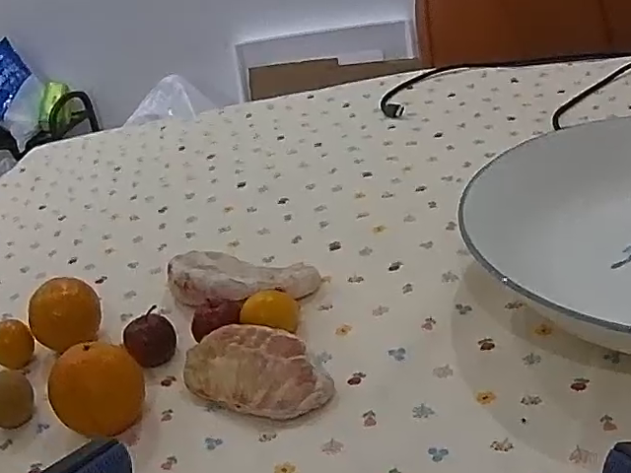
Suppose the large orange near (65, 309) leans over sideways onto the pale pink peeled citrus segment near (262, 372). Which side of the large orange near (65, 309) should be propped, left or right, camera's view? Right.
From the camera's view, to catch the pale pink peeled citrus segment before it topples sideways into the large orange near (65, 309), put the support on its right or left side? Left.
